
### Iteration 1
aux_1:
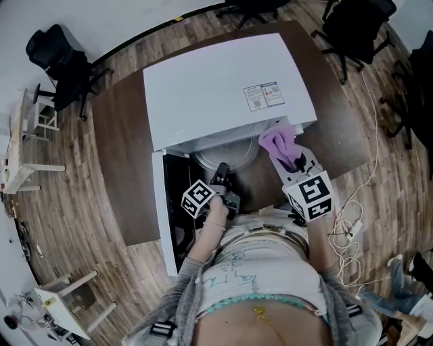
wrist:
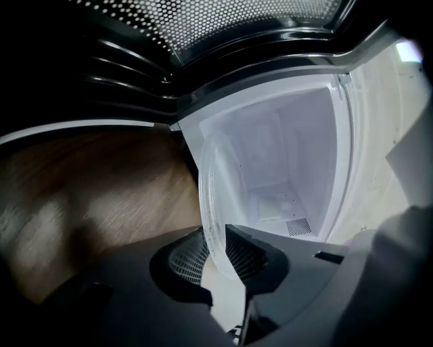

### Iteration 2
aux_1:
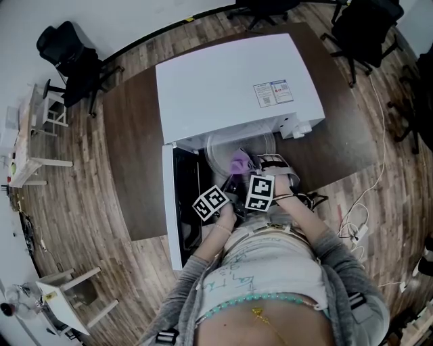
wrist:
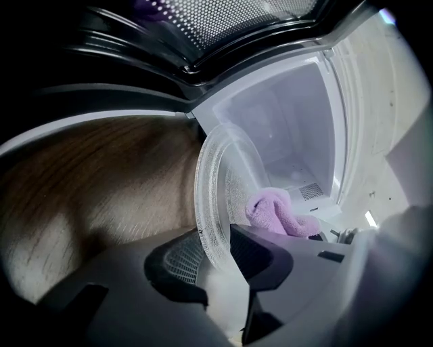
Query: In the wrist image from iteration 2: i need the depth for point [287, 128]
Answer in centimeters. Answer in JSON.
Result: {"estimate_cm": 32.8}
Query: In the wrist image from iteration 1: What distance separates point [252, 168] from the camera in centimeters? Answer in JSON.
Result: {"estimate_cm": 40.6}
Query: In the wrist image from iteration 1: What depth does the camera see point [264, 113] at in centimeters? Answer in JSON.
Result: {"estimate_cm": 29.0}
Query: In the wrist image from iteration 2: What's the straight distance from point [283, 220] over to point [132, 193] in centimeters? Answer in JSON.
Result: {"estimate_cm": 14.6}
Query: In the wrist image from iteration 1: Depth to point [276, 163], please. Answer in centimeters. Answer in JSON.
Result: {"estimate_cm": 36.2}
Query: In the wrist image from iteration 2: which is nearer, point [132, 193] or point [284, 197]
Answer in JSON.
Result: {"estimate": "point [132, 193]"}
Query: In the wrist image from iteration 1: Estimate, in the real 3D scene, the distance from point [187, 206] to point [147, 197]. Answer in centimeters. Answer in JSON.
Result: {"estimate_cm": 6.6}
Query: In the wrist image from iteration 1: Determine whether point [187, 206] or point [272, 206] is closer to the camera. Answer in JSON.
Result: {"estimate": "point [187, 206]"}
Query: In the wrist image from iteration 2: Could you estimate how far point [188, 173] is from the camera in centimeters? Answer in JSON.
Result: {"estimate_cm": 12.8}
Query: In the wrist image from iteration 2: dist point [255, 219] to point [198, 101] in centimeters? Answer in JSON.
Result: {"estimate_cm": 15.6}
